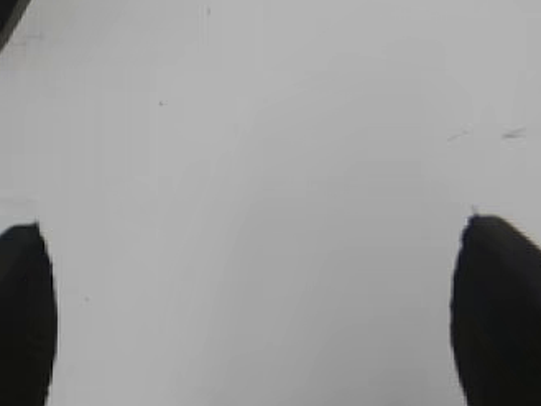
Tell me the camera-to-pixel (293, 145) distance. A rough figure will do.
The camera is separated from pixel (293, 145) by 39 centimeters.
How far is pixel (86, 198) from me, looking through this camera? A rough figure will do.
Measured from the camera, pixel (86, 198) is 37 centimeters away.
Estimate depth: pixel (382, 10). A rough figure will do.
Looking through the camera, pixel (382, 10) is about 43 centimeters away.
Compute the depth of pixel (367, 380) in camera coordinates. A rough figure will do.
Looking through the camera, pixel (367, 380) is about 34 centimeters away.
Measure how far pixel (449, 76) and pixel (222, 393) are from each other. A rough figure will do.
The segment joining pixel (449, 76) and pixel (222, 393) has a length of 19 centimeters.
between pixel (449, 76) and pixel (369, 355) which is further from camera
Comparing how far pixel (449, 76) and pixel (369, 355) are from the camera, the farther is pixel (449, 76).
